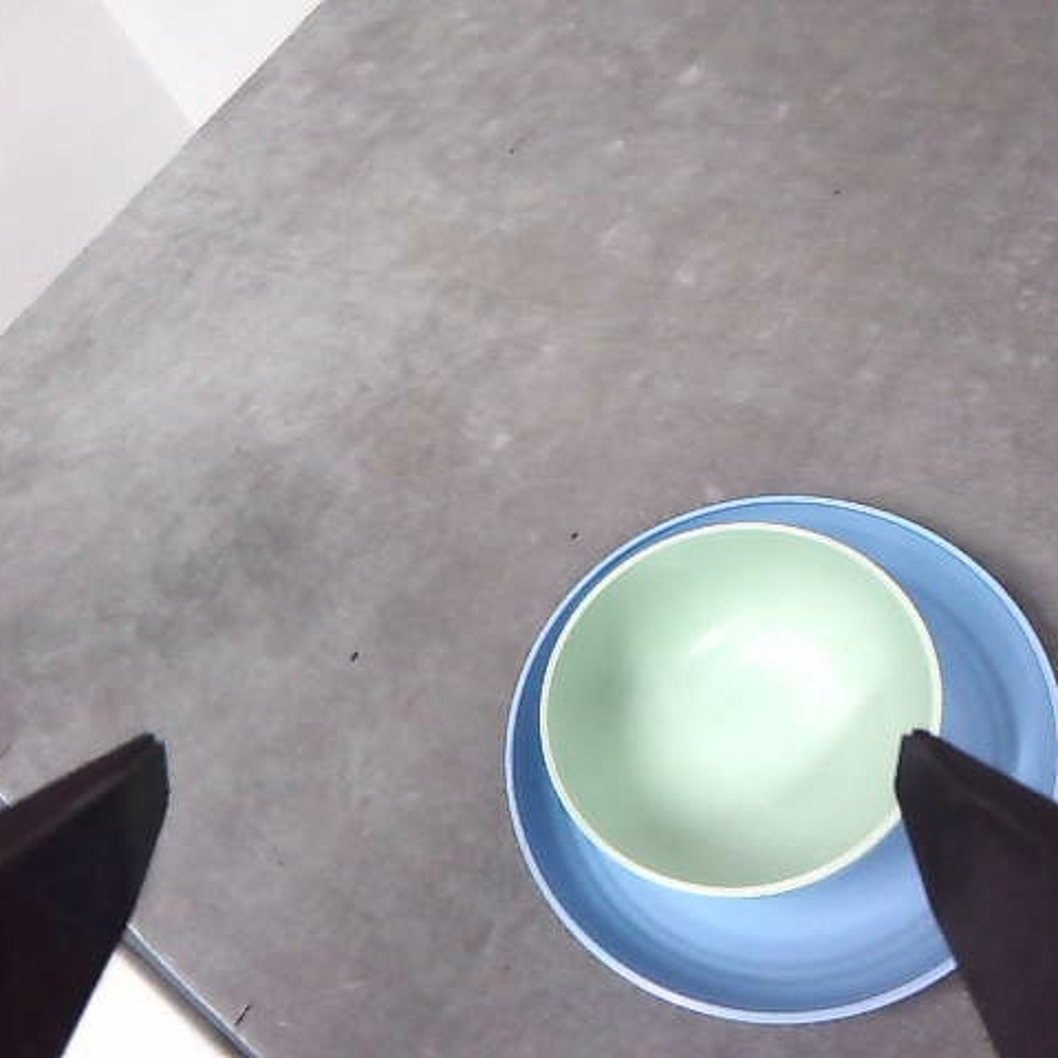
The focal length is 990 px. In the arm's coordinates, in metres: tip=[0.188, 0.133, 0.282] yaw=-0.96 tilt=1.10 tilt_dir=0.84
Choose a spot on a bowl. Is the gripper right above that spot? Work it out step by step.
Bowl: pixel (741, 708)
Spot straight below the gripper: below the image
Gap right in the image ≈ -0.015 m
Gap up in the image ≈ 0.137 m
Image right, in the arm's axes = (cos(yaw), sin(yaw)) = (cos(-0.96), sin(-0.96)) = (0.574, -0.819)
Image up, in the arm's axes = (-sin(yaw), cos(yaw)) = (0.819, 0.574)
Move = gap right * image right + gap up * image up = -0.015 * (0.574, -0.819) + 0.137 * (0.819, 0.574) = (0.104, 0.091) m
New position = tip + move = (0.188, 0.133) + (0.104, 0.091) = (0.292, 0.224) m
Length of the move = sqrt(0.104^2 + 0.091^2) = 0.138 m
Lined up (within 0.02 m)? 0.138 >= 0.02, so no
